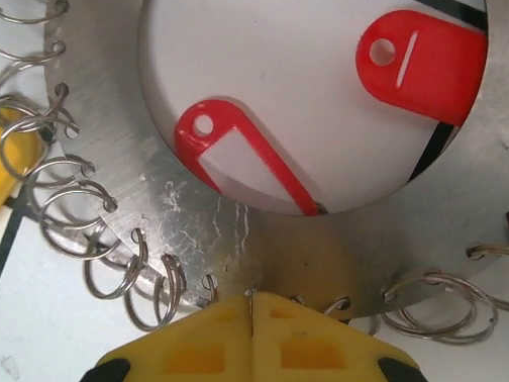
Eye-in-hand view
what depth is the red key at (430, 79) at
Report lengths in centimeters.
9.8 centimeters

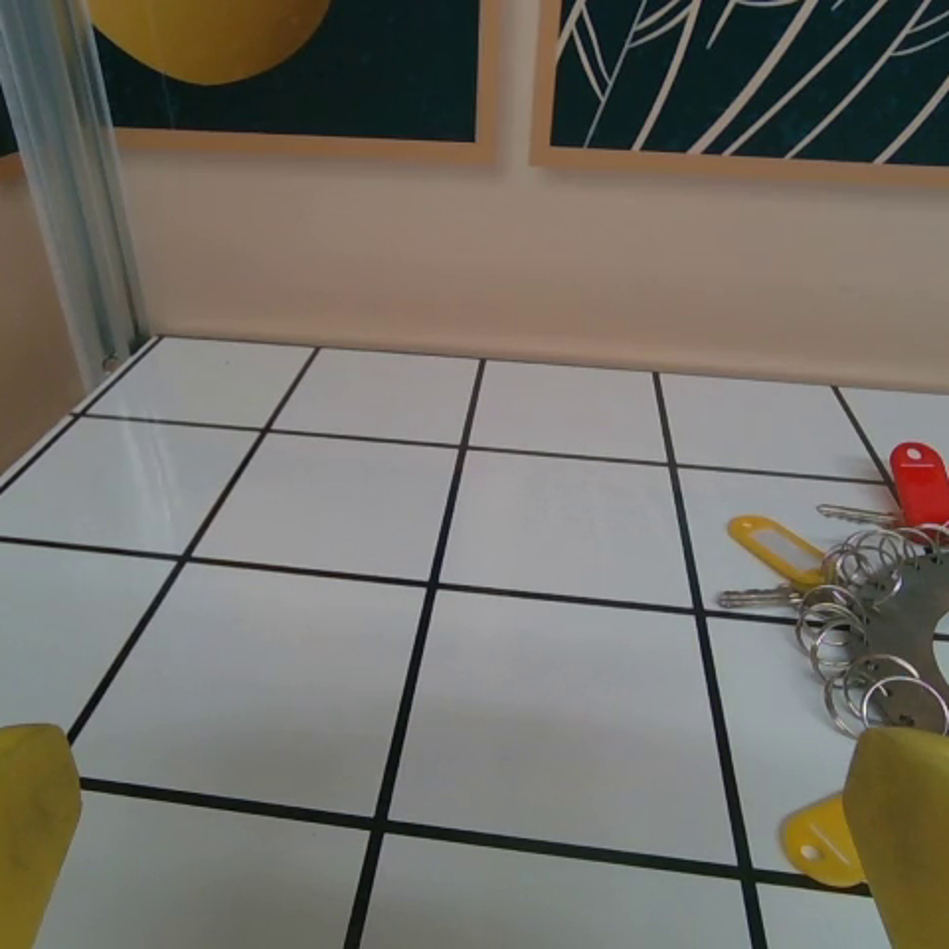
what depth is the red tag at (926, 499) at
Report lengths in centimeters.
32.9 centimeters

